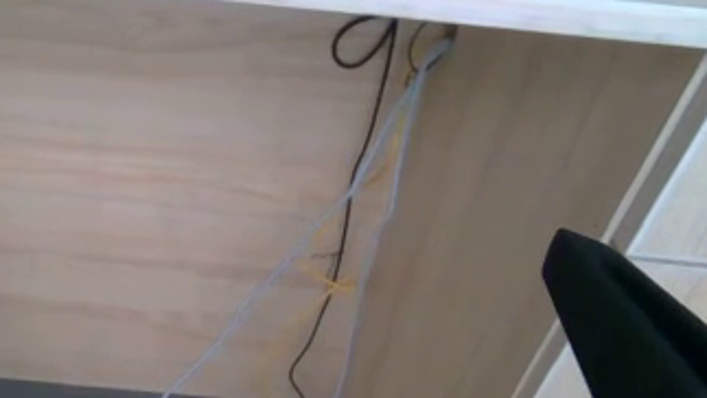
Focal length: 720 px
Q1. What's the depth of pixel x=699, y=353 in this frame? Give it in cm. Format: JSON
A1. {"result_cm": 10.7}

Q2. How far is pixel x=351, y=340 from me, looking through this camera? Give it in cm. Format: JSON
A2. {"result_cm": 120.1}

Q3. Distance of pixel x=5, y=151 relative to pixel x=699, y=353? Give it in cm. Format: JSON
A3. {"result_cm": 99.7}

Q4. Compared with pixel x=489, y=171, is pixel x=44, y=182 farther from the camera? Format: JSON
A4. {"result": true}

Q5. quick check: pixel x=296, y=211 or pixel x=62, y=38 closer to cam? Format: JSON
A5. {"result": "pixel x=62, y=38"}

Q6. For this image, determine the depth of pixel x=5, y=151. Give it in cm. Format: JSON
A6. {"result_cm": 95.1}

